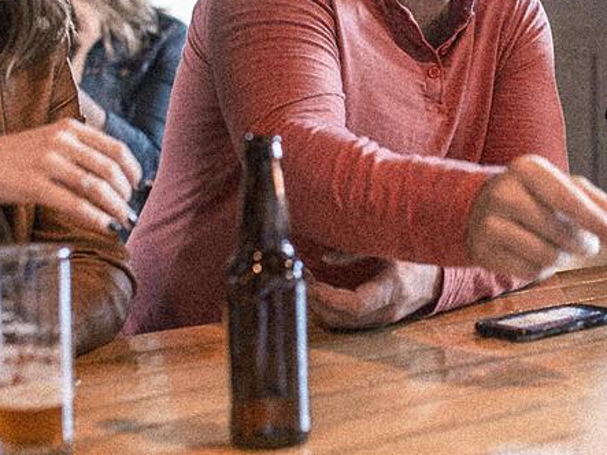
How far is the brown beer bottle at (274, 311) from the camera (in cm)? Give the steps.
Edge pixels: (260, 134), (268, 451)
Physical span ≈ 27.3 cm
Span in the image = √((268 − 260)² + (451 − 134)²) = 317 px
Focal length ≈ 1450 px
Distance = focal length × physical span ÷ span in the image = 1450 × 27.3 ÷ 317 = 124.9 cm
